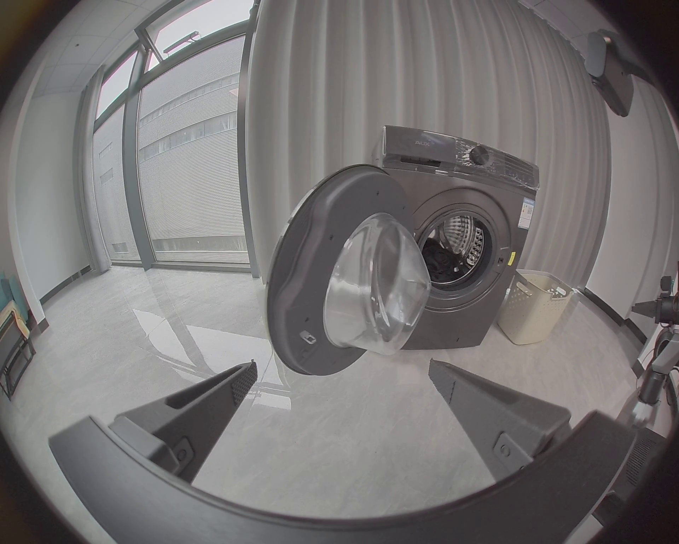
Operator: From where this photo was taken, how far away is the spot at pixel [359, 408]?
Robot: 540 mm from the camera.
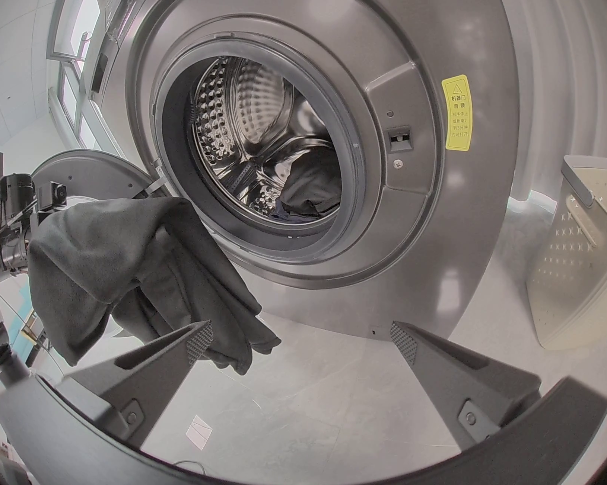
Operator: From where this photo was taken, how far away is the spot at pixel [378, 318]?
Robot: 351 mm from the camera.
